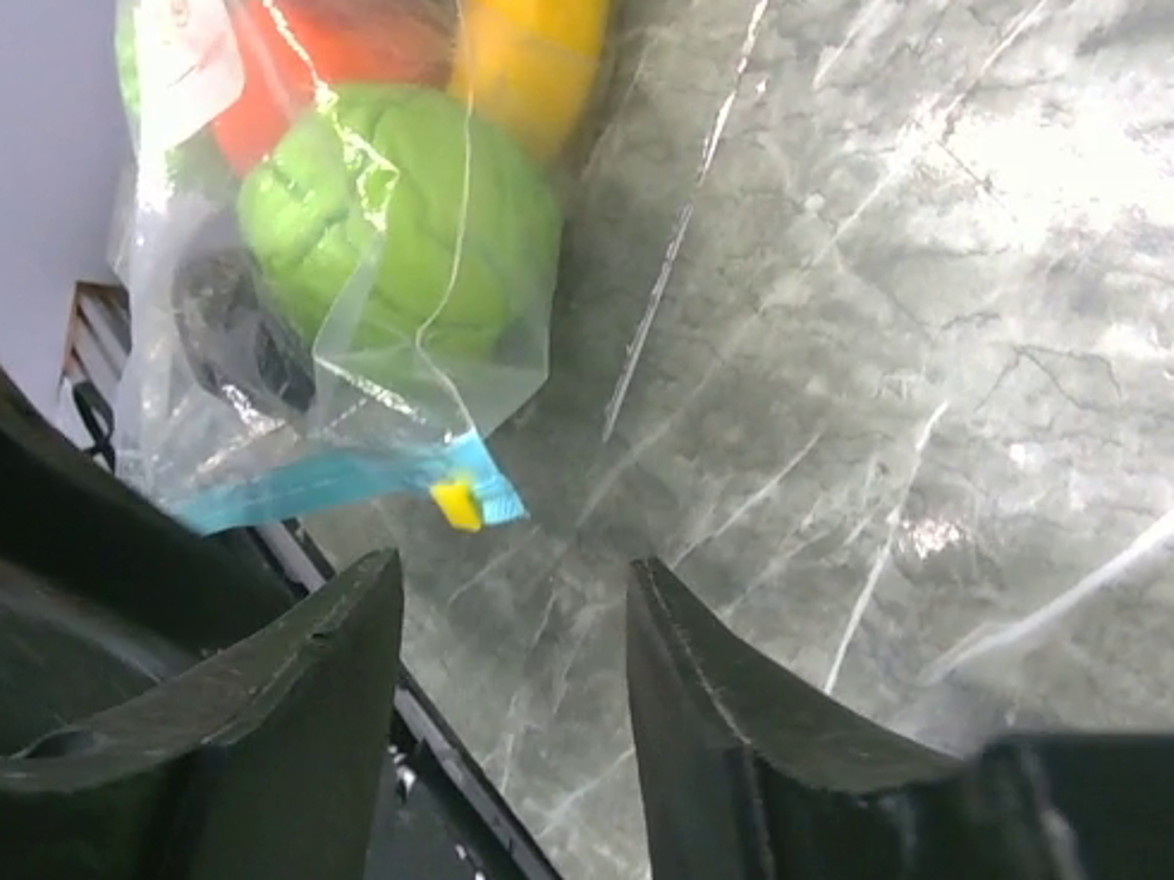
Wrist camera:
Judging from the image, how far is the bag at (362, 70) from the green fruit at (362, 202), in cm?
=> Close to 2.9 centimetres.
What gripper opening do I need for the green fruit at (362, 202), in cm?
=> Close to 7.4 centimetres.
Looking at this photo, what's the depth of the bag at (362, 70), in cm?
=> About 19.4 centimetres from the camera.
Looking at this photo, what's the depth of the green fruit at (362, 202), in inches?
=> Roughly 7.5 inches.
